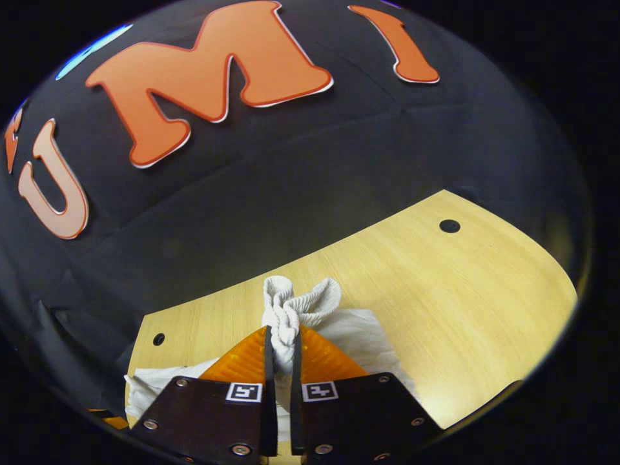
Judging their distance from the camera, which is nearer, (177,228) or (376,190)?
(177,228)

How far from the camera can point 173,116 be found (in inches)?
10.92

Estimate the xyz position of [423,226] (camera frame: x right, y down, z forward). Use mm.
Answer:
(337, -22, 547)

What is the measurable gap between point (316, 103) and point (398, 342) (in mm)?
557

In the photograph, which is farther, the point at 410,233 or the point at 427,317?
the point at 410,233

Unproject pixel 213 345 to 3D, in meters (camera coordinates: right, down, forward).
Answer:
(-0.214, 0.301, 0.377)

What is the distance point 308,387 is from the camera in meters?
0.062

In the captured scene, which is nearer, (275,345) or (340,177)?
(275,345)

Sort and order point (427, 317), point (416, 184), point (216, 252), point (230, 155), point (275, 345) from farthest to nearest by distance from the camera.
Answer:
point (416, 184) → point (216, 252) → point (230, 155) → point (427, 317) → point (275, 345)

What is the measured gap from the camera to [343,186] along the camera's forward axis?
51.9 centimetres

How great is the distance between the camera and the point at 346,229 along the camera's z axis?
0.595m

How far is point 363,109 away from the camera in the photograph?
1.347 feet

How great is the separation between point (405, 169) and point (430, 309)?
0.449 m

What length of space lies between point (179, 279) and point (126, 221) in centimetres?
24.0

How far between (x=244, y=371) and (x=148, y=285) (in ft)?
1.971

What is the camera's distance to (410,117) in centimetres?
45.4

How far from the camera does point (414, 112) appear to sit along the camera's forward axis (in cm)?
44.2

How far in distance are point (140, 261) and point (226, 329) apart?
0.316 meters

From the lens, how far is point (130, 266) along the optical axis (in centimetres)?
40.8

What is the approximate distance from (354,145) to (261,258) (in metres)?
0.413

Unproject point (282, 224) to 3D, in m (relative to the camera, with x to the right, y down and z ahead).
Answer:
(-0.067, -0.023, 0.509)

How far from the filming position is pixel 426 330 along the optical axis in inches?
11.39

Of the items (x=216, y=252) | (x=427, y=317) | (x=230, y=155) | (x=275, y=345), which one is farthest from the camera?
(x=216, y=252)
